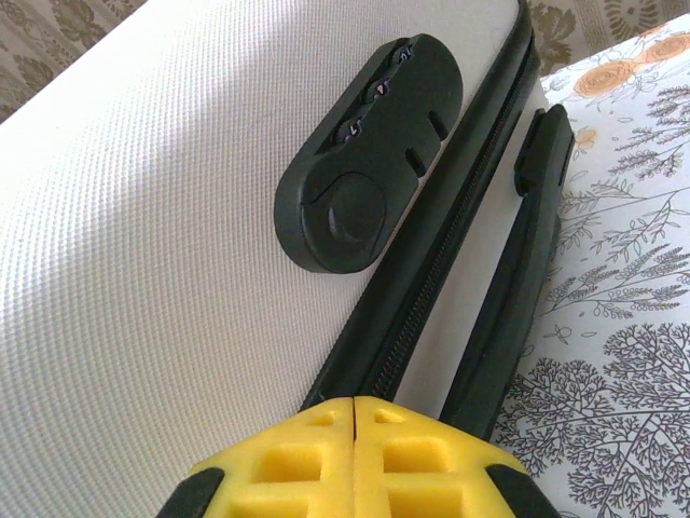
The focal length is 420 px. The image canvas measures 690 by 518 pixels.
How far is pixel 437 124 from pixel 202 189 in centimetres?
7.2

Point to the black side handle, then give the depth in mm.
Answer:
(523,270), 164 mm

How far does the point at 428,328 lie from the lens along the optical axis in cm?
13.1

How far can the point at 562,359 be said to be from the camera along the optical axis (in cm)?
20.2

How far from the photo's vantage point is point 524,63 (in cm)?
17.7

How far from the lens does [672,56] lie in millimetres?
285

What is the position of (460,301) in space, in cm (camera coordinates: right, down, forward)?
(3.9, 1.5, 14.5)

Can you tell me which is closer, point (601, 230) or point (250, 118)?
point (250, 118)

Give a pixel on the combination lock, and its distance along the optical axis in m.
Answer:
(367,162), 0.103 m

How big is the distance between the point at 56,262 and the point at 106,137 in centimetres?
2.6

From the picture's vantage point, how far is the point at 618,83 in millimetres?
301

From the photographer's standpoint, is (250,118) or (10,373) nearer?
(10,373)

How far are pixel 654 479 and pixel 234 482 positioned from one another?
0.167 meters

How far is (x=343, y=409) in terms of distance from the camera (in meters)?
0.083

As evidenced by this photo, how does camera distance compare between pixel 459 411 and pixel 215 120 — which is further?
pixel 459 411

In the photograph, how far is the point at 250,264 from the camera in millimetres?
93

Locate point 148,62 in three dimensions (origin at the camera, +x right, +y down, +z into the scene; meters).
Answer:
(-0.044, -0.043, 0.091)

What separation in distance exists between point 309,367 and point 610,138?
26.8 centimetres

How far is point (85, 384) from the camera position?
0.074 m

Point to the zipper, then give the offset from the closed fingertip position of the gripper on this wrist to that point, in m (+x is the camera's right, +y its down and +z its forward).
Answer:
(431, 281), offset (0.024, -0.029, 0.032)
